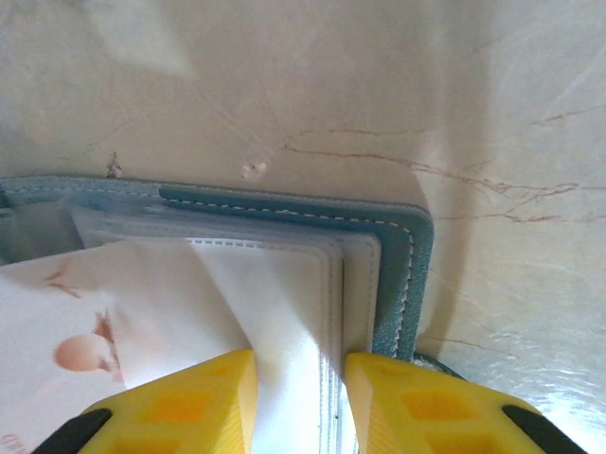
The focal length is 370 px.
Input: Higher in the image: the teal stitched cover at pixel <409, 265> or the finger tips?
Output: In the image, the teal stitched cover at pixel <409, 265> appears higher than the finger tips.
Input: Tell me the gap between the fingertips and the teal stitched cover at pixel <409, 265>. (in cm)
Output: My estimate: 4.0cm.
